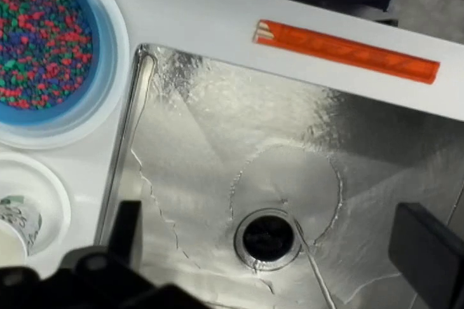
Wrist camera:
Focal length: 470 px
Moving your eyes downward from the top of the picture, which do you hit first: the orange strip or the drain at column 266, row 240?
the orange strip
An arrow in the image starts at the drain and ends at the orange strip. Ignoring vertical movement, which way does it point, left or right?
right
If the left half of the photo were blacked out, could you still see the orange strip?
yes
